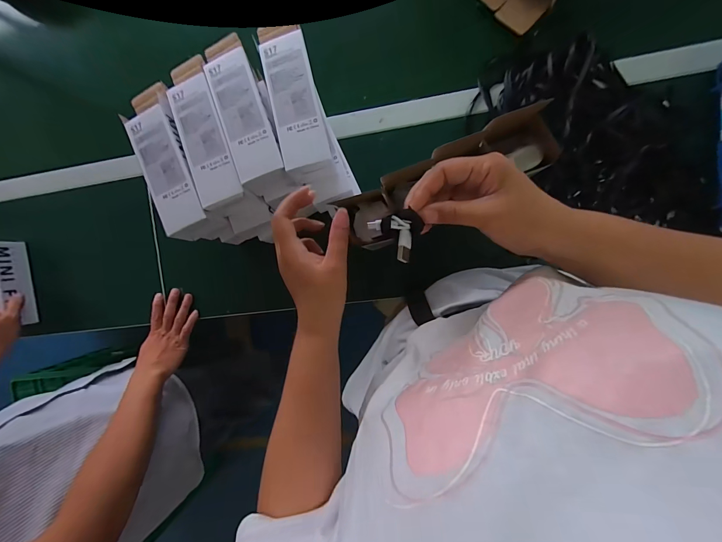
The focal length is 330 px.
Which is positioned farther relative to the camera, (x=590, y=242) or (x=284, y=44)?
(x=284, y=44)

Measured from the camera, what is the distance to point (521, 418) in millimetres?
165

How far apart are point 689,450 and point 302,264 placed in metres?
0.285

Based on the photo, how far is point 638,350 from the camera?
157 millimetres

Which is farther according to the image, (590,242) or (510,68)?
(510,68)

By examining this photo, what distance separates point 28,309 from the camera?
2.238ft

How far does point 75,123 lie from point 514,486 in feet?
4.611

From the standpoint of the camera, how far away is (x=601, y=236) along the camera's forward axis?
0.870 feet

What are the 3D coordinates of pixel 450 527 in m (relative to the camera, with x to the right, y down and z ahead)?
(0.041, 0.118, 0.151)

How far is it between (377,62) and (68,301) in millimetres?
955

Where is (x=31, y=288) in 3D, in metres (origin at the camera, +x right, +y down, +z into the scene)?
(-0.702, 0.037, 0.700)

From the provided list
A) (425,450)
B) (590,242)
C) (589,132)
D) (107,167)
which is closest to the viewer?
(425,450)

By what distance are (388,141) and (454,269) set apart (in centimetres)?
26.6

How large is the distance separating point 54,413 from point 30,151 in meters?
0.832

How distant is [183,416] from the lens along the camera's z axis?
623mm

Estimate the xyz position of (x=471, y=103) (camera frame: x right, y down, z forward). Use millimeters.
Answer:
(184, -279, 546)

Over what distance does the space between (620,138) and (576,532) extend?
0.552 metres

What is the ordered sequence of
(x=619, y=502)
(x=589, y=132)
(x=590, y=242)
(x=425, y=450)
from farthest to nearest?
(x=589, y=132) → (x=590, y=242) → (x=425, y=450) → (x=619, y=502)

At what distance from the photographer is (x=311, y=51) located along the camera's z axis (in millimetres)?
532

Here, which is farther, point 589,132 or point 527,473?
point 589,132

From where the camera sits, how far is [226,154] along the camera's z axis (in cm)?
43.6

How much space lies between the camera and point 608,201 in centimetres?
52.3

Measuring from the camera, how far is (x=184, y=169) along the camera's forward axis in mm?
448
